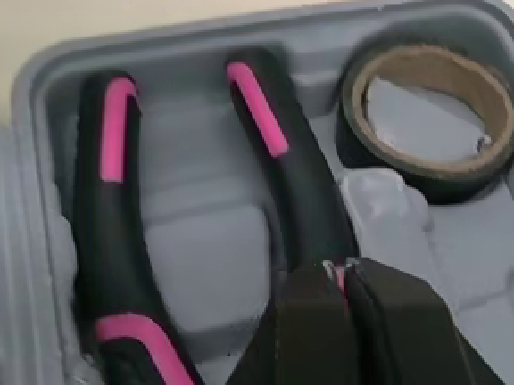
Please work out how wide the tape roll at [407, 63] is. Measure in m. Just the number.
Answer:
0.041
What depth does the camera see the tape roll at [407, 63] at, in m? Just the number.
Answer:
0.167
